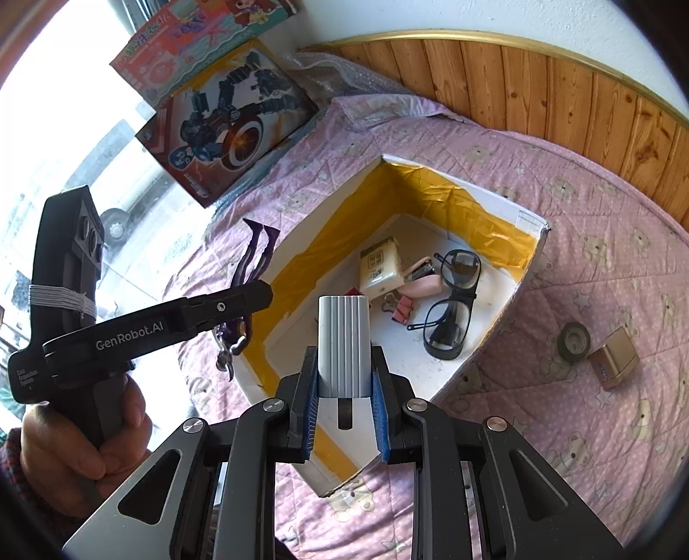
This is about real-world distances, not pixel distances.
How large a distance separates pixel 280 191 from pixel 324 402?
443 mm

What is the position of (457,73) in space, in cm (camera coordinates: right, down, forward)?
(24.7, -45.4, 39.0)

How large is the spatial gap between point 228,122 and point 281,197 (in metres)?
0.305

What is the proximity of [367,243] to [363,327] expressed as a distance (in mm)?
294

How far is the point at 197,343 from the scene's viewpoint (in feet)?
1.414

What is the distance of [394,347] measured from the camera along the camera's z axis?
310 millimetres

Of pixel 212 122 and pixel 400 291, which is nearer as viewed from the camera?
pixel 400 291

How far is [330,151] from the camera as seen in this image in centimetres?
56.9

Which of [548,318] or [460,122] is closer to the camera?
[548,318]

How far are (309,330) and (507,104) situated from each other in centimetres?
57.7

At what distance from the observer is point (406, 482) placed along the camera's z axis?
223 mm

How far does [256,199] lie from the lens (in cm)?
56.2

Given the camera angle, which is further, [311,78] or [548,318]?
[311,78]

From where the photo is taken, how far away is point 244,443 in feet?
0.198

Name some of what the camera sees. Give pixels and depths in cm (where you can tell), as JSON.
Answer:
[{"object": "ribbed grey rectangular case", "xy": [344, 345], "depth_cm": 10.3}, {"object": "black-framed glasses", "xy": [447, 309]}]

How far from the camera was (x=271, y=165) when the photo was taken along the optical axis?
61.5cm

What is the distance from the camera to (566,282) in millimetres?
259

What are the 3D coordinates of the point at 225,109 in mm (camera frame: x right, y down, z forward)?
(-313, -476, 551)
